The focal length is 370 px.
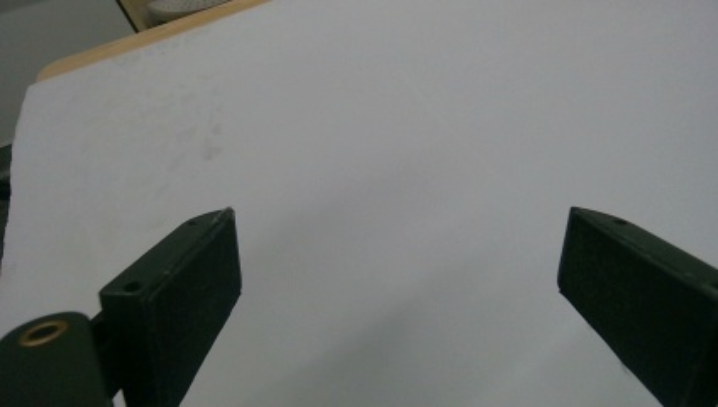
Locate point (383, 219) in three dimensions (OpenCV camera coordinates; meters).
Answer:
(0.012, 0.008, 0.184)

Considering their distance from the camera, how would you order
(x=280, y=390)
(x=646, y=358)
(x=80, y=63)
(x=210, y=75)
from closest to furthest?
(x=646, y=358)
(x=280, y=390)
(x=210, y=75)
(x=80, y=63)

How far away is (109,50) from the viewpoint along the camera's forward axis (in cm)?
38.1

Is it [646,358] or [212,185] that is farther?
[212,185]

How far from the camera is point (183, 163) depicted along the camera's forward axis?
0.228 m

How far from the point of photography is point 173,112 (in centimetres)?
26.2

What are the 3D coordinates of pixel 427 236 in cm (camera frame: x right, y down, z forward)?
(3.2, 1.6, 17.5)

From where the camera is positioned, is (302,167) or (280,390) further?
(302,167)

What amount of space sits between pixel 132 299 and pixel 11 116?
151.9 cm

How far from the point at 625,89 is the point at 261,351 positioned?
0.251 metres

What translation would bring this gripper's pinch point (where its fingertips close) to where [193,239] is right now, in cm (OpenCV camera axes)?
(-4.5, 0.0, -3.5)

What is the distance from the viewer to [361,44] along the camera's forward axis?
289 mm

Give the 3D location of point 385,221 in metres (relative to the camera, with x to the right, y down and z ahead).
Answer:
(0.013, 0.009, 0.183)

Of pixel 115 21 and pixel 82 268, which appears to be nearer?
pixel 82 268

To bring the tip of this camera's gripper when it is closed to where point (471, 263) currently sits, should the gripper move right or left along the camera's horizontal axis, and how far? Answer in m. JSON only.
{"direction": "right", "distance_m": 0.040}

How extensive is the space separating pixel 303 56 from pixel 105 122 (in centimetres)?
15.3

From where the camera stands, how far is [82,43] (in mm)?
1110

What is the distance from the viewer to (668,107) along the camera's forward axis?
20.8 cm

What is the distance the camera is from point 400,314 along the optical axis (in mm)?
152

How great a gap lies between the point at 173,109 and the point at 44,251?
121 millimetres

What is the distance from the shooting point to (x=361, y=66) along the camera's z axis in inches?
10.61

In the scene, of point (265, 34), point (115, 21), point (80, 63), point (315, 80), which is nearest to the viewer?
point (315, 80)

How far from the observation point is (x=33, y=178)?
237 mm

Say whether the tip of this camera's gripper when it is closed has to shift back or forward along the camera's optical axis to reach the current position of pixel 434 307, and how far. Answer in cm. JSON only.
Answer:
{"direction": "forward", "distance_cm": 3.9}

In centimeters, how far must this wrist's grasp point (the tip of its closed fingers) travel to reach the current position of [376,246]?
6.2

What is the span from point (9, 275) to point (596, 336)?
278 mm

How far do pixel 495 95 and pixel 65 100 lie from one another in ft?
1.070
